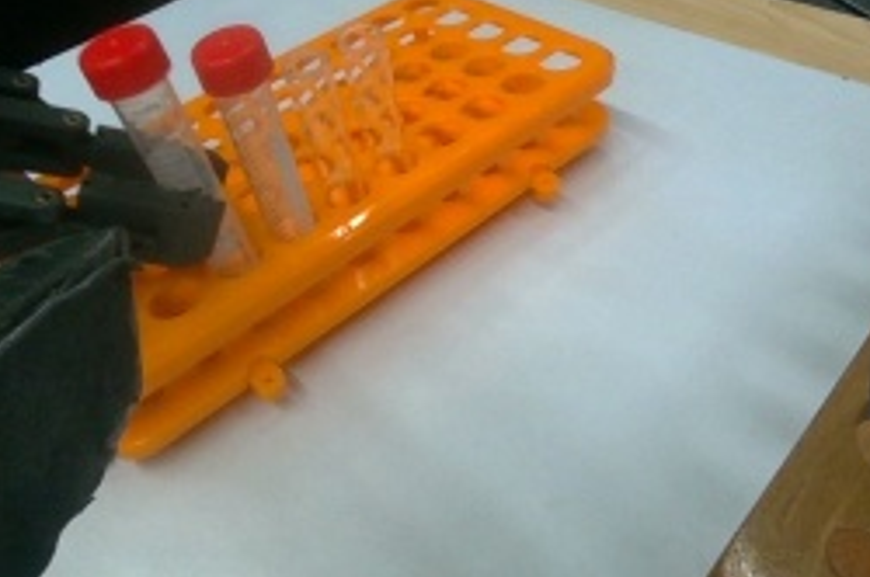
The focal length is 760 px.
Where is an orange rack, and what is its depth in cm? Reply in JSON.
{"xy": [502, 78], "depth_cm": 31.0}
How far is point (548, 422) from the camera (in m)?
0.243
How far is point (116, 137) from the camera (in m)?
0.233
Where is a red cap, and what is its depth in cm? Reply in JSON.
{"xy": [231, 57], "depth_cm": 20.3}
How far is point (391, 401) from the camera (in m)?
0.258
